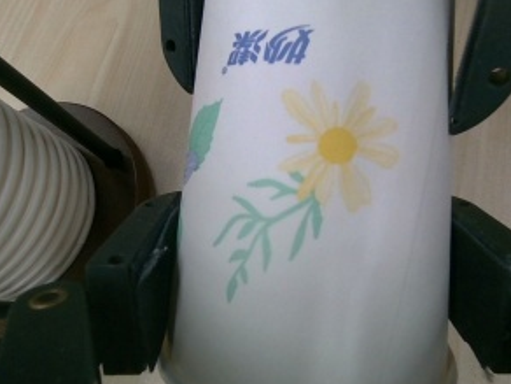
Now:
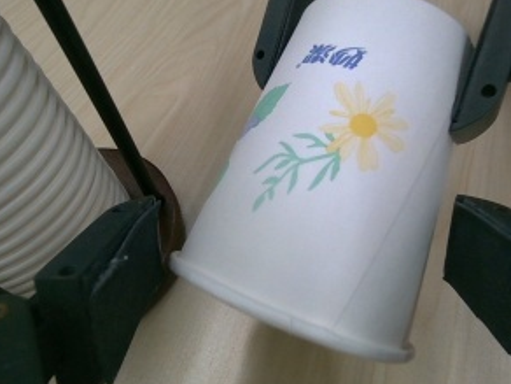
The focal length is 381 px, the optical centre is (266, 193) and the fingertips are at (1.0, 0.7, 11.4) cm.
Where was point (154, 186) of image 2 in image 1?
[106, 144]
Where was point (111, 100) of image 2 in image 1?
[26, 78]
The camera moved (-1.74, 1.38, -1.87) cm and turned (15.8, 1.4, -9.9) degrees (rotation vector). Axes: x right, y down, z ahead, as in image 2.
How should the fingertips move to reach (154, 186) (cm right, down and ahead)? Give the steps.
Same point in image 1: (106, 144)
Lens distortion: small
Corrected for the turn = (106, 144) rotated by (-15.8, -1.4, 9.9) degrees = (98, 221)
Disparity in x = 98 - 154 = -56 px
Pixels from centre = 98 - 266 = -168 px
Depth = (focal length · move right - pixels from centre · move ahead) / disparity = (381 · (-1.74) - (-168) · (-1.87)) / (-56) = (-662.94 - 314.16) / (-56) = -977.1 / (-56) = 17.4 cm
Right of the camera = (x - centre x) · depth / focal length = (154 - 266) · 17.4 / 381 = -5.1 cm
Down from the camera = (y - centre y) · depth / focal length = (186 - 193) · 17.4 / 381 = -0.3 cm
Offset = (right, down, depth) - fingertips = (-5.1, -0.3, 17.4) - (1.0, 0.7, 11.4) = (-6.1, -1.0, 6.0) cm
Would closing now pinch that exact spot? no
